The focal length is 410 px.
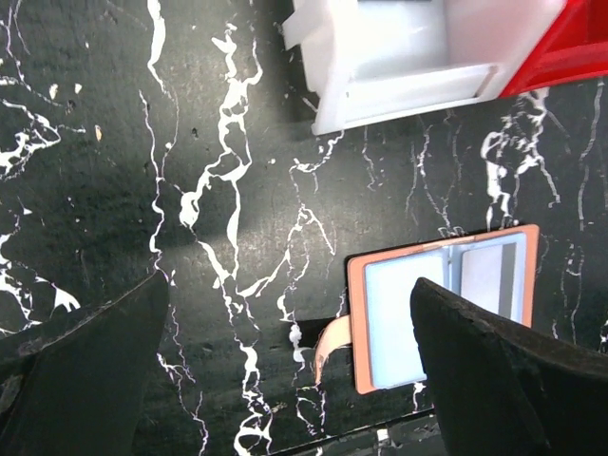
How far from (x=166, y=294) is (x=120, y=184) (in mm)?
107

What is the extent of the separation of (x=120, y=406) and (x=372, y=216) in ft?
0.674

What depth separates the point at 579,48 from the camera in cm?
25.0

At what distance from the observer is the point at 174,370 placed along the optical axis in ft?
0.844

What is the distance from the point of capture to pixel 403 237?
0.291m

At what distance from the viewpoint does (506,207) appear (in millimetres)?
315

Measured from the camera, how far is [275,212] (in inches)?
10.15

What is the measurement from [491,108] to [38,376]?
30.7cm

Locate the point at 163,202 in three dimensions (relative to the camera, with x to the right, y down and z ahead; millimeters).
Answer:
(-81, -15, 235)

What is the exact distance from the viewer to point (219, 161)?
0.790 feet

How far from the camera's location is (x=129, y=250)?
0.234 metres

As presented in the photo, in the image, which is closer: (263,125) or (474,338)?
(474,338)

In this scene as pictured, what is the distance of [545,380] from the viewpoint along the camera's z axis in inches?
2.75

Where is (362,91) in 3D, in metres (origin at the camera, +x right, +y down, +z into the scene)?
(0.030, -0.070, 0.211)

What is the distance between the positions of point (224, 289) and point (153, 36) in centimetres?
15.0

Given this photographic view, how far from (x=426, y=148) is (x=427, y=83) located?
63 millimetres

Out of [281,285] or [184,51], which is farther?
[281,285]

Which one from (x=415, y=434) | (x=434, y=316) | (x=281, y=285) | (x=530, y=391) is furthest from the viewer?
(x=415, y=434)

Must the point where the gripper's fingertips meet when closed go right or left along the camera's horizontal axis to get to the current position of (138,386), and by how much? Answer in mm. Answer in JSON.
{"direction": "left", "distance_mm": 43}

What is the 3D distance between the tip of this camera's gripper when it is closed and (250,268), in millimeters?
114

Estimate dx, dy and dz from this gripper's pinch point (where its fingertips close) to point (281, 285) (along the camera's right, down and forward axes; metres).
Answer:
(-0.008, 0.018, 0.120)

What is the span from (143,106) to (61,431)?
18.3cm

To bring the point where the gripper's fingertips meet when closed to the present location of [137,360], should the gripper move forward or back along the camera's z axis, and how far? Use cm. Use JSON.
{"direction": "back", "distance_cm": 3.1}

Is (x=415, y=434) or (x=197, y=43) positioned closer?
(x=197, y=43)

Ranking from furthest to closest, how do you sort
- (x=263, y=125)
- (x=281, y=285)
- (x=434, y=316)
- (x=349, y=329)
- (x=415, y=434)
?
(x=415, y=434) > (x=349, y=329) > (x=281, y=285) > (x=263, y=125) > (x=434, y=316)

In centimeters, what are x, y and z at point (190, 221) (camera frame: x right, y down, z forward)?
(-6.8, -0.4, 24.3)

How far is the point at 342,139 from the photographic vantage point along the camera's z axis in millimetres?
262
